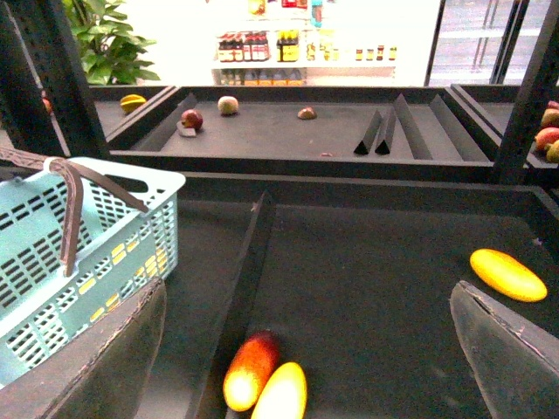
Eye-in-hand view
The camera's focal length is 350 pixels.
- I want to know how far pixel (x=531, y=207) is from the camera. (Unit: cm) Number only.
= 76.9
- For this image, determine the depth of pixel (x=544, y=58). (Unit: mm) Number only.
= 667
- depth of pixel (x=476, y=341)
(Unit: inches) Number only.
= 3.5
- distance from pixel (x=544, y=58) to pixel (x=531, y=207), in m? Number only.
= 0.309
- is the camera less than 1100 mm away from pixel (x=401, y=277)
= yes
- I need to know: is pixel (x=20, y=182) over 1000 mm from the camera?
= no
